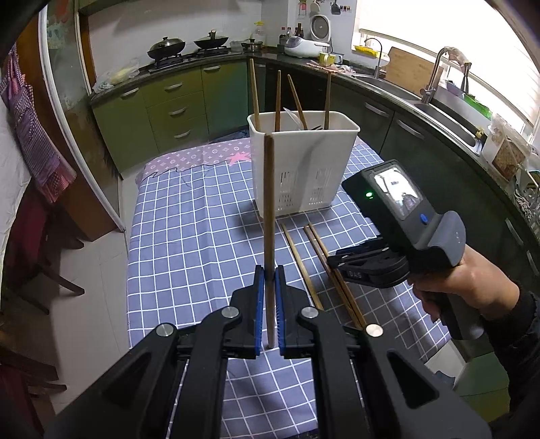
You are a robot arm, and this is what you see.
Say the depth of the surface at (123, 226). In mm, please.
about 1163 millimetres
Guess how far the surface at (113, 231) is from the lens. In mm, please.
about 1164 millimetres
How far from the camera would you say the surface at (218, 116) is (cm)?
about 161.7 centimetres
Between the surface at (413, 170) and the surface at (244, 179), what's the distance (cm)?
about 75.6 centimetres
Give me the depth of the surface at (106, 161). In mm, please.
about 1192 millimetres
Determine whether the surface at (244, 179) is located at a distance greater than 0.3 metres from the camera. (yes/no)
yes
